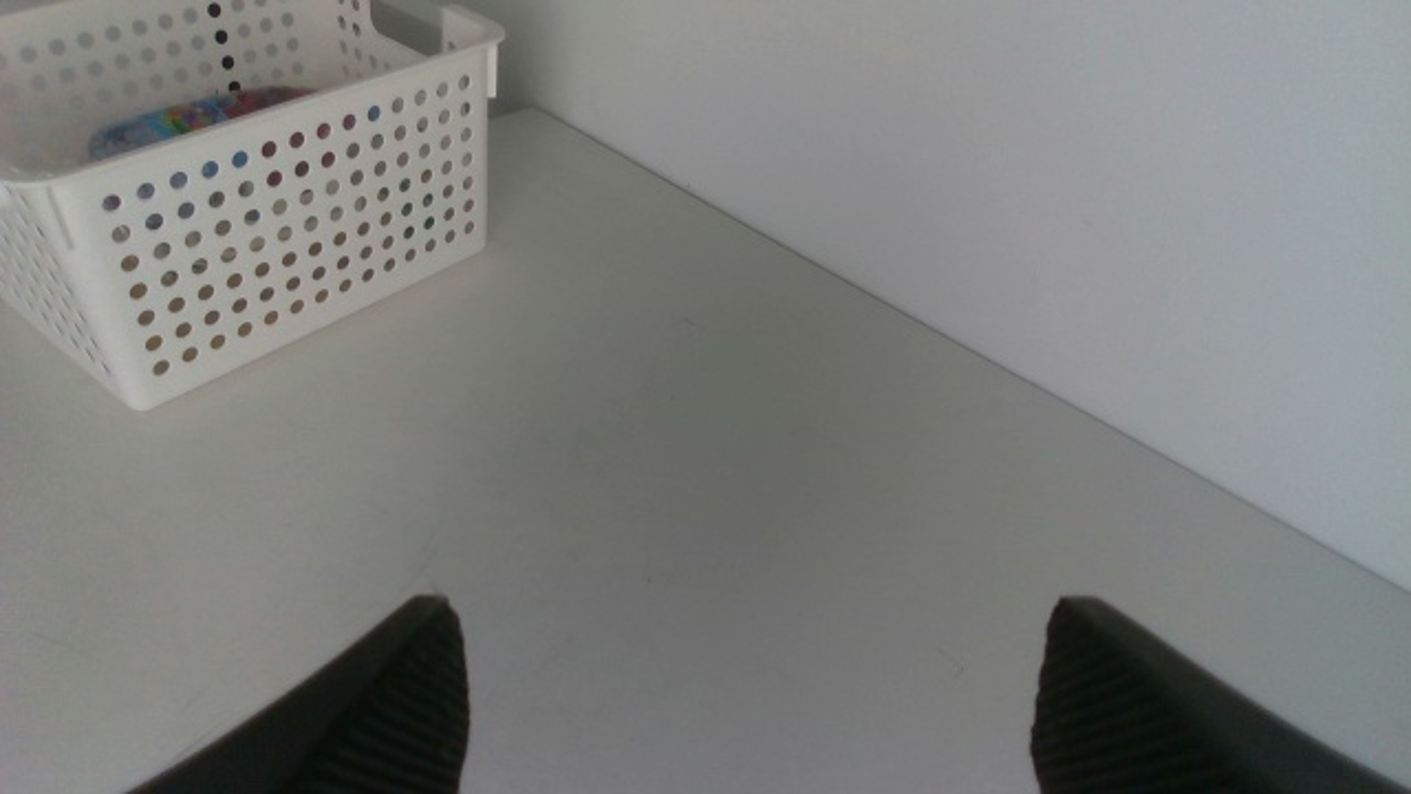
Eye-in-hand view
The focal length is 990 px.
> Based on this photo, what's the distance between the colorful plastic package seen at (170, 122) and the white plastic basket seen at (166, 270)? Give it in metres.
0.184 m
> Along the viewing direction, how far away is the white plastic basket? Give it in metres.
0.486 m
